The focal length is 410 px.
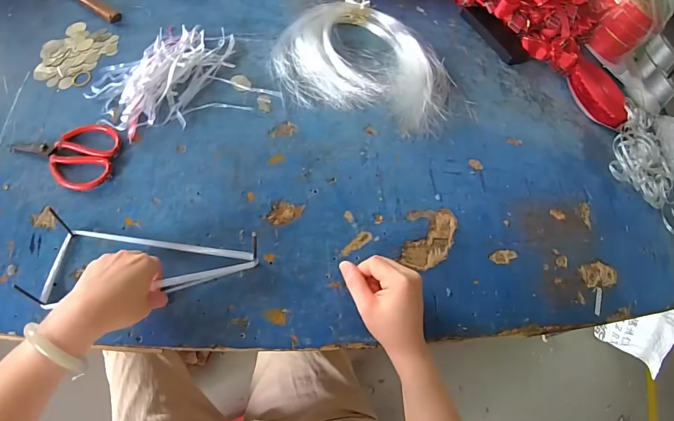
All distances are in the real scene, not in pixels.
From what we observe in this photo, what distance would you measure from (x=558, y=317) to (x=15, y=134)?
2.629 ft

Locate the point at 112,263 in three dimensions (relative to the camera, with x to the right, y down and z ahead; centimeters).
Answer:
(-19.6, 4.5, 31.4)

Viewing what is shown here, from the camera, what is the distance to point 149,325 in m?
0.377

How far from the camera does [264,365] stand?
1.905ft

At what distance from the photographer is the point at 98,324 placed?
0.880ft

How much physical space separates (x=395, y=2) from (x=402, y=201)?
1.450ft

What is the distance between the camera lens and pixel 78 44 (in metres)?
0.506

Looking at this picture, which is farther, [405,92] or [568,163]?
[568,163]

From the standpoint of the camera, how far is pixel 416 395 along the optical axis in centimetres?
37.9

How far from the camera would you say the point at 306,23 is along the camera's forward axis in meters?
0.608

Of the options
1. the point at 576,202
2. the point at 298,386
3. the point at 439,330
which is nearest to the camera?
the point at 439,330

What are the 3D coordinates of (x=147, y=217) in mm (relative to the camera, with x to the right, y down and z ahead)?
(-213, 6, 422)

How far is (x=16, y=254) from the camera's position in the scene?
0.360 m

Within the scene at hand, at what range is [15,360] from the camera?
0.221 meters

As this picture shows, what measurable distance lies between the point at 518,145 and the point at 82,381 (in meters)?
1.158

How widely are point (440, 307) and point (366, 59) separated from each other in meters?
0.372

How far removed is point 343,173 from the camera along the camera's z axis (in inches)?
19.87

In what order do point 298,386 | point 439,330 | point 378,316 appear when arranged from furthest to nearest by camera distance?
point 298,386 → point 439,330 → point 378,316

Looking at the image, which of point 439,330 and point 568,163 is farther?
point 568,163

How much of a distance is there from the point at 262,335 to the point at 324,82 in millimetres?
348

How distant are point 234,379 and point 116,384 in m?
0.433

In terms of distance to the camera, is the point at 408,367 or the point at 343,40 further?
the point at 343,40

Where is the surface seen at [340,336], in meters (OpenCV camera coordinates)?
(0.006, 0.135, 0.421)
